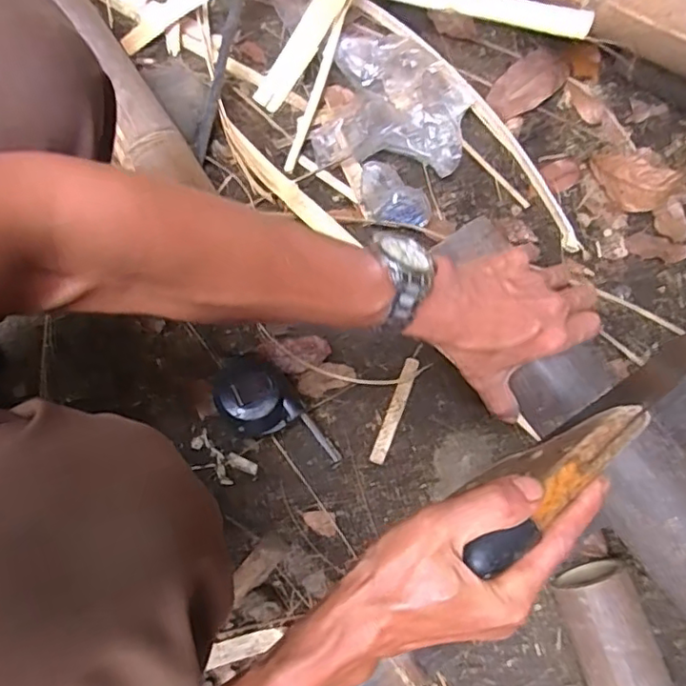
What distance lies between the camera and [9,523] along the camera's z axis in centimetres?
16.6

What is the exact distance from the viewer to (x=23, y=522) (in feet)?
0.547

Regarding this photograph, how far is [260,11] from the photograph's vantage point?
76.3cm

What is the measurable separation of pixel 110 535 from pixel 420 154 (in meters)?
0.611

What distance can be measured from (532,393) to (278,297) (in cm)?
22.3

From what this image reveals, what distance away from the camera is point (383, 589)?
29.8 centimetres

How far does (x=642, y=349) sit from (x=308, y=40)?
51.2 cm

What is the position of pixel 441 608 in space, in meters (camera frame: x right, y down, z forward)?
(0.048, 0.130, 0.292)

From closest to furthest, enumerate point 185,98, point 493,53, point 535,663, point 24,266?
point 24,266, point 535,663, point 185,98, point 493,53

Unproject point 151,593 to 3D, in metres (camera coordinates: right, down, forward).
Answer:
(-0.060, 0.079, 0.183)

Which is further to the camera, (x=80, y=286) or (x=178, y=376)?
(x=178, y=376)

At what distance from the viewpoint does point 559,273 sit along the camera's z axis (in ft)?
1.463

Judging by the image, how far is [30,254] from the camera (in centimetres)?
23.8

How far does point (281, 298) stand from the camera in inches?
12.65

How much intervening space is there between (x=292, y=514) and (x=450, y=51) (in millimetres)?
605

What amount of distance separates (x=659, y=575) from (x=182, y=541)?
38.6 cm

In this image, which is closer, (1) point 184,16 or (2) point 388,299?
(2) point 388,299

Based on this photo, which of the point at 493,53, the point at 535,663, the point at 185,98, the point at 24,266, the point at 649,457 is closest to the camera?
the point at 24,266

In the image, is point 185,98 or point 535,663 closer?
point 535,663

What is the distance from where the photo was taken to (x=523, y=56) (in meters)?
0.758

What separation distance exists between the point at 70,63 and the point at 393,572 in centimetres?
28.3

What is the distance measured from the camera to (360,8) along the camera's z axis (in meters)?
0.760

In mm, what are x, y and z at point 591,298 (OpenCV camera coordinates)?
(175, -31, 436)
